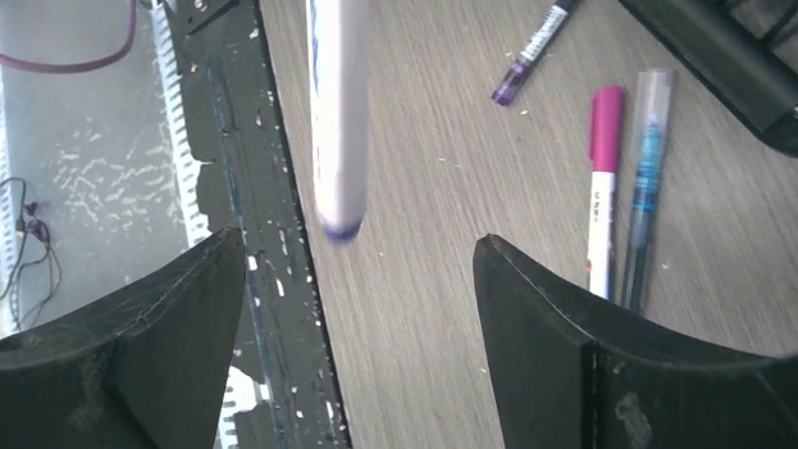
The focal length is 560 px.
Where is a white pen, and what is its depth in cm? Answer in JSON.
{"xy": [342, 211], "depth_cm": 13.0}
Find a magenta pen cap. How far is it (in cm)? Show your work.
Location: (607, 107)
Opposite edges: (601, 171), (609, 86)
Span in pixels = sqrt((609 - 601)^2 + (171 - 86)^2) = 85 px
True span ≈ 4.1 cm
Depth = focal length * true span / span in pixels = 560 * 4.1 / 85 = 27.0 cm
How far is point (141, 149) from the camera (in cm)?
51.6
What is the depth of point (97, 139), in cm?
56.7
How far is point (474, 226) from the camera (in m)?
0.316
